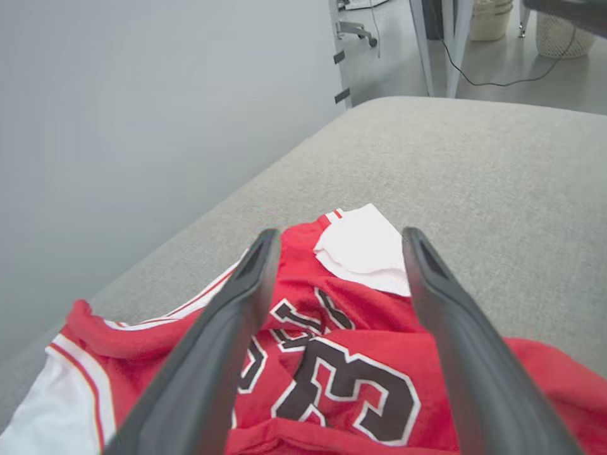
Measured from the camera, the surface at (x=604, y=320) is 19 centimeters away.
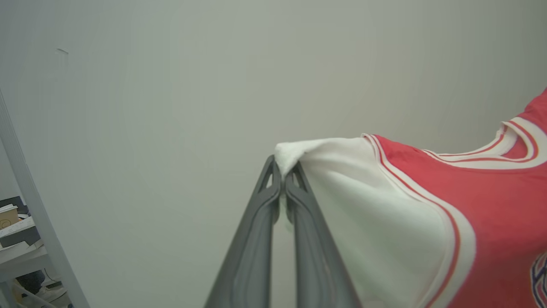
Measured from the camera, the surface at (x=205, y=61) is 36 centimeters away.
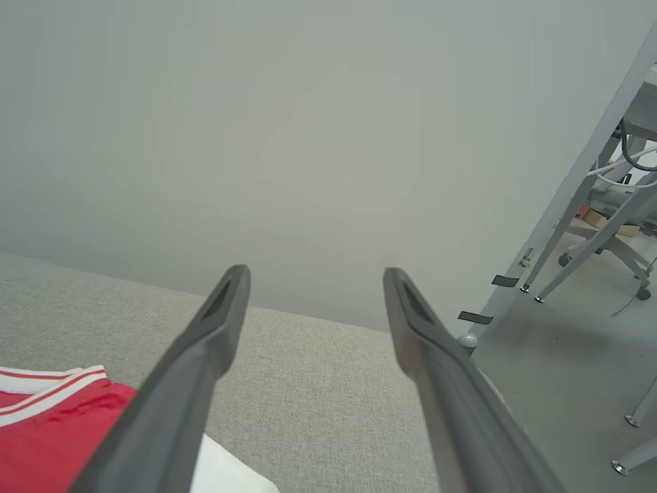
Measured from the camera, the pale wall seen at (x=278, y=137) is 50 centimeters away.
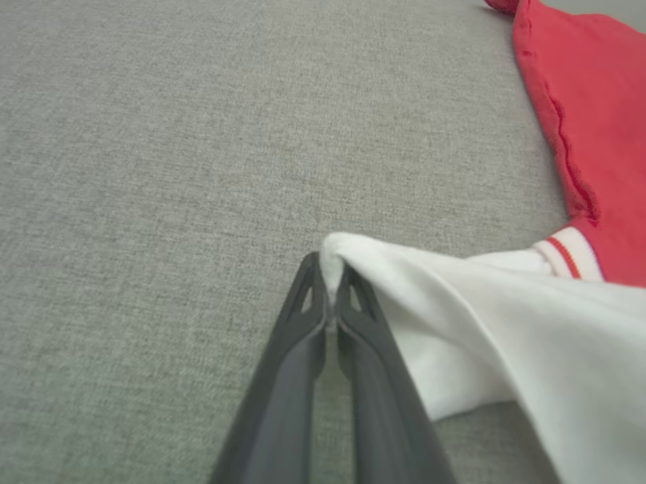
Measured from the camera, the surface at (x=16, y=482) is 8 centimeters away.
